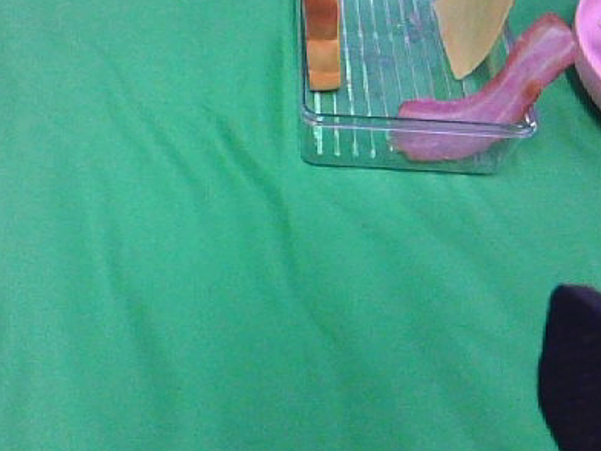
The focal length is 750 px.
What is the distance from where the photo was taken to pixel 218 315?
1.313ft

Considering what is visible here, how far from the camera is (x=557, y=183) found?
1.572ft

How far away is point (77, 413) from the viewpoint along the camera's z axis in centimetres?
36.3

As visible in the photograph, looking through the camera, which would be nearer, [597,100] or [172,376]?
[172,376]

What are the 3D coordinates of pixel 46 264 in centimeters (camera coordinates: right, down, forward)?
(-13.7, 2.1, 40.4)

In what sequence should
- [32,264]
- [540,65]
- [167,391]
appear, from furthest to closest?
[540,65], [32,264], [167,391]

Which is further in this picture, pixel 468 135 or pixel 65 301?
pixel 468 135

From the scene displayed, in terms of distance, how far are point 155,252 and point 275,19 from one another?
213mm

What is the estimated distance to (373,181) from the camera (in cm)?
46.3

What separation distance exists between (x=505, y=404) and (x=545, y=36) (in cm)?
20.1

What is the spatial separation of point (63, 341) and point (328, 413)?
13.6 centimetres

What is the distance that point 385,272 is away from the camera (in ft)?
1.405

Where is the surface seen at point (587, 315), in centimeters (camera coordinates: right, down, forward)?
(4.0, 1.2, 11.3)

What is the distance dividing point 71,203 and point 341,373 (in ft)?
0.583

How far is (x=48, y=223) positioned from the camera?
0.419m

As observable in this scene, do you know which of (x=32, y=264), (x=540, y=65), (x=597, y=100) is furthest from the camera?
(x=597, y=100)

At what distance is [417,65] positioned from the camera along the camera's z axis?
0.526m

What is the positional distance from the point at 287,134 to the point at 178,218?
0.094 m

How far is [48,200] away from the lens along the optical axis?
16.81 inches

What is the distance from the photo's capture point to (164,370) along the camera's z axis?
0.380 m

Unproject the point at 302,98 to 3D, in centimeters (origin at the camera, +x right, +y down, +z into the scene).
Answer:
(0.2, -7.7, 45.9)

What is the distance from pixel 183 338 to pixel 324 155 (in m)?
0.145
